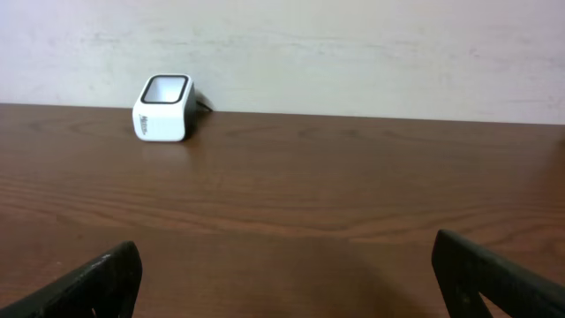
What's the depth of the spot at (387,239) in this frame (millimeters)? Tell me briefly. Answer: Around 311 millimeters.
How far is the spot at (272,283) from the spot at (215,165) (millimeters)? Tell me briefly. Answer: About 216 millimeters, straight-line.
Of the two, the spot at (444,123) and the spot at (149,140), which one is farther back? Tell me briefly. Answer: The spot at (444,123), I'd say.
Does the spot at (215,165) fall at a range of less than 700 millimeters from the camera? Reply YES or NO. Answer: YES
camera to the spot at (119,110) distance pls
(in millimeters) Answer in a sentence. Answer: The depth is 604 millimeters.
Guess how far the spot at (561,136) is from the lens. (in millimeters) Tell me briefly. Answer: Roughly 526 millimeters from the viewpoint.
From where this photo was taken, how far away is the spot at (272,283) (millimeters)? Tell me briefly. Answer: About 265 millimeters from the camera.
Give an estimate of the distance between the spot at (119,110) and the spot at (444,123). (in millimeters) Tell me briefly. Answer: About 670 millimeters.
